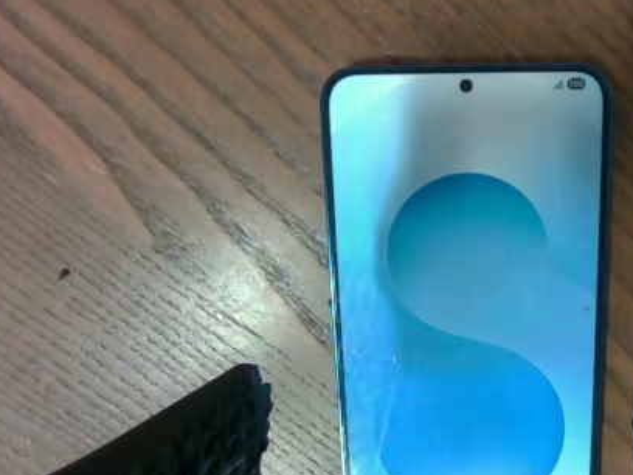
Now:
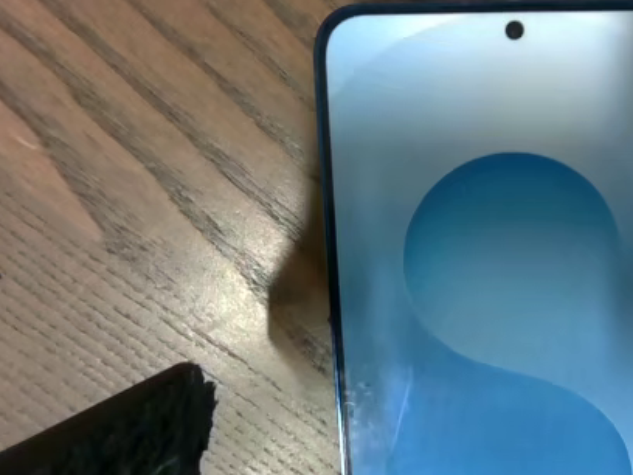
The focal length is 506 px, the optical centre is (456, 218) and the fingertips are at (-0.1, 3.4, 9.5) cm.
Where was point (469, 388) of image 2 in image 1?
[441, 355]
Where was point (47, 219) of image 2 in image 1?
[109, 227]
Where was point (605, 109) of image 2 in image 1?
[533, 141]
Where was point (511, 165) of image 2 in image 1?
[466, 182]
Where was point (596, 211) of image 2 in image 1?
[530, 215]
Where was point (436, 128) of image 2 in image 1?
[411, 155]
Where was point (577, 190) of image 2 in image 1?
[515, 200]
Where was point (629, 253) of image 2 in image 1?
[554, 248]
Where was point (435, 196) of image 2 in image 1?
[411, 205]
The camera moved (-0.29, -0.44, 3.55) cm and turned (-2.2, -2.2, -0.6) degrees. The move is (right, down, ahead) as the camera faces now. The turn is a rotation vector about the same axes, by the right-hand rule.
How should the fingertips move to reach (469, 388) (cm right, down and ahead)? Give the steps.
Same point in image 1: (441, 355)
Lens distortion: small
Corrected for the turn = (441, 355) rotated by (2.2, 2.2, 0.6) degrees = (459, 334)
Parallax in y = 334 - 388 = -54 px
Pixels from centre = 334 - 218 = 116 px
Depth = (focal length * move down - pixels from centre * move ahead) / parallax = (506 * (-0.44) - 116 * 3.55) / (-54) = (-222.64 - 411.8) / (-54) = -634.44 / (-54) = 11.7 cm
Right of the camera = (x - centre x) * depth / focal length = (469 - 456) * 11.7 / 506 = 0.3 cm
Down from the camera = (y - centre y) * depth / focal length = (388 - 218) * 11.7 / 506 = 3.9 cm
From the fingertips = (right, down, depth) - fingertips = (0.3, 3.9, 11.7) - (-0.1, 3.4, 9.5) = (0.4, 0.5, 2.2) cm
Would the fingertips close on that exact spot? no
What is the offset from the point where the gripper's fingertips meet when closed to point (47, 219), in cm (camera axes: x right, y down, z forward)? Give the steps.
Same point in image 1: (109, 227)
Lens distortion: small
Corrected for the turn = (109, 227) rotated by (2.2, 2.2, 0.6) degrees = (137, 204)
Parallax in x = 137 - 47 = 90 px
Pixels from centre = 137 - 456 = -319 px
Depth = (focal length * move right - pixels from centre * move ahead) / parallax = (506 * (-0.29) - (-319) * 3.55) / 90 = (-146.74 - (-1132.45)) / 90 = 985.71 / 90 = 11.0 cm
Right of the camera ≈ -9.1 cm
Down from the camera ≈ 0.0 cm
From the fingertips = (right, down, depth) - fingertips = (-9.1, 0.0, 11.0) - (-0.1, 3.4, 9.5) = (-9.0, -3.4, 1.5) cm
Would the fingertips close on that exact spot? no
